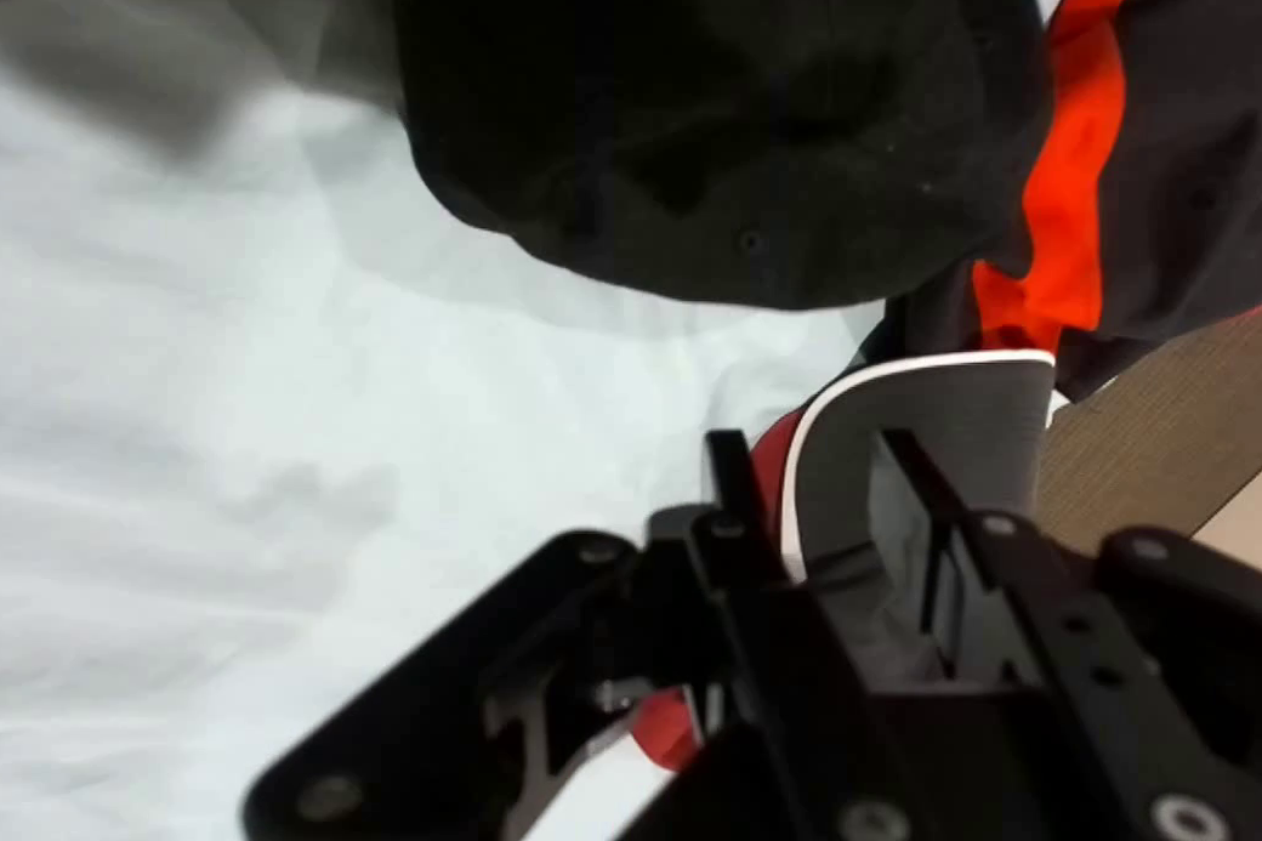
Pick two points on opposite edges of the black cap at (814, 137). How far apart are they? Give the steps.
Actual span ≈ 16.6 cm
Endpoints: (410, 137), (1044, 137)
Span in the image = 1044 − 410 = 634 px
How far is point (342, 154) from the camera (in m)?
0.26
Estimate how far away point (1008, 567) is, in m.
0.12
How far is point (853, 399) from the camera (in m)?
0.38
